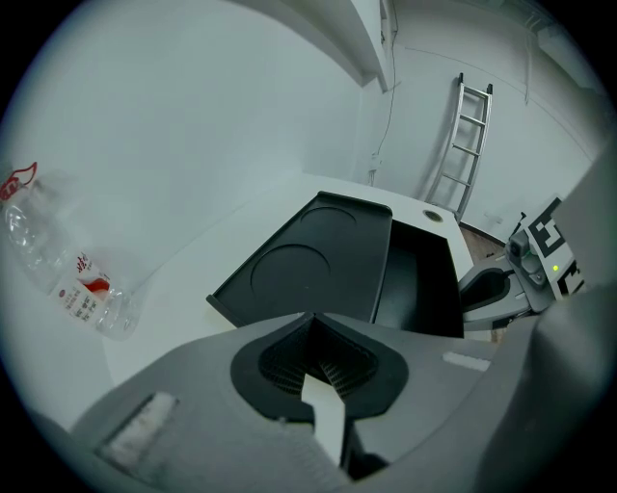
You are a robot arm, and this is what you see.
In this image, which is closer: the point at (273, 290) or the point at (197, 175)?
(a) the point at (197, 175)
(b) the point at (273, 290)
Answer:
b
In this image, which is closer: the point at (256, 163) or the point at (355, 163)?
(a) the point at (355, 163)
(b) the point at (256, 163)
Answer:
b
In this image, which is closer: the point at (207, 279) or the point at (251, 319)?
(a) the point at (207, 279)
(b) the point at (251, 319)
Answer:
b
Camera-to-point at (413, 274) range?
(a) 14.0 centimetres
(b) 21.2 centimetres
Answer:
b
